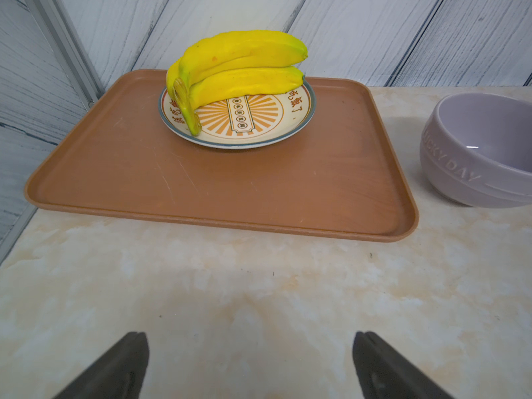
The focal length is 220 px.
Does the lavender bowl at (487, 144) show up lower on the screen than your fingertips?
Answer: no
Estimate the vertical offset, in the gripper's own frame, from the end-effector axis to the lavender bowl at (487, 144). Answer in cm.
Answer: up 4.4 cm
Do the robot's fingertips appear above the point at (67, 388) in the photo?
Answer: yes
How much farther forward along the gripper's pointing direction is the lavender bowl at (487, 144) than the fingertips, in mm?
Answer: 165 mm
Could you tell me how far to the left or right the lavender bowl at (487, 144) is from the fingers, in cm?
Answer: right 24.4 cm
